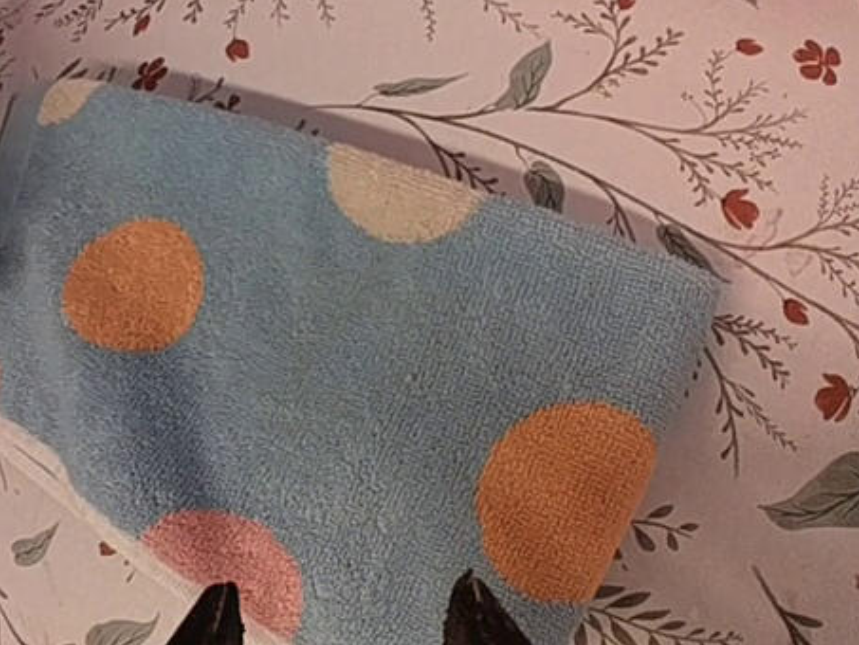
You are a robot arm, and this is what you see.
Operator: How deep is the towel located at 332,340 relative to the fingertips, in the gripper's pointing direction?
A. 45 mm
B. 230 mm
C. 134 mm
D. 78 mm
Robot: D. 78 mm
